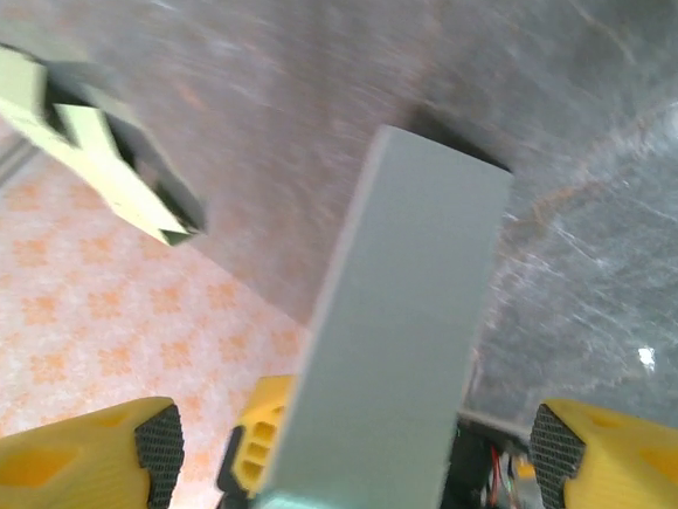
[request] What depth does the camera see the point at (28, 212) at? Answer in a sentence.
[reply] It's about 0.758 metres away.
[request] Okay, the point at (87, 508) versus the point at (676, 356): which one's closer to the camera? Tell me briefly.
[reply] Closer: the point at (87, 508)
[request] Determine whether the point at (161, 239) is positioned farther from the camera than the point at (623, 481). True or false?
[reply] True
[request] In this picture, how far from the camera is the point at (638, 250)? Tell me briefly.
[reply] Estimated at 0.130 metres.
